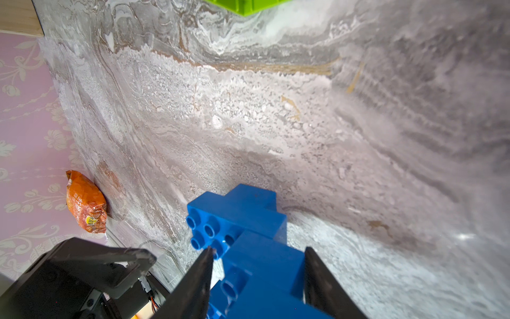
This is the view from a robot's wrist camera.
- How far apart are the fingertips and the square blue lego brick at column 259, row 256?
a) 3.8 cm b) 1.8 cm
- b)
